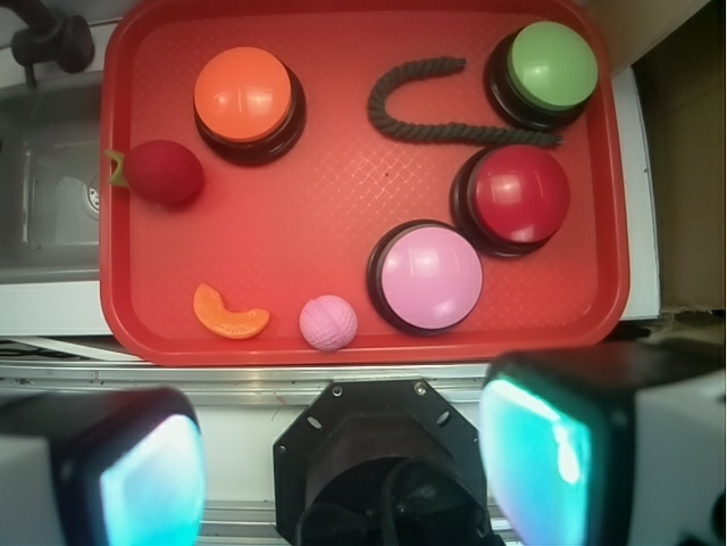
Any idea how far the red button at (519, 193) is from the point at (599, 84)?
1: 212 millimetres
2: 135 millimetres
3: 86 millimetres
2
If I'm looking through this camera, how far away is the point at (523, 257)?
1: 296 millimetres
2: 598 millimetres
1
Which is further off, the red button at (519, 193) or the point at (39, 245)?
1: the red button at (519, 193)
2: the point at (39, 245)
2
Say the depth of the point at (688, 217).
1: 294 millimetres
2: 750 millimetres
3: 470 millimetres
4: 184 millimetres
1
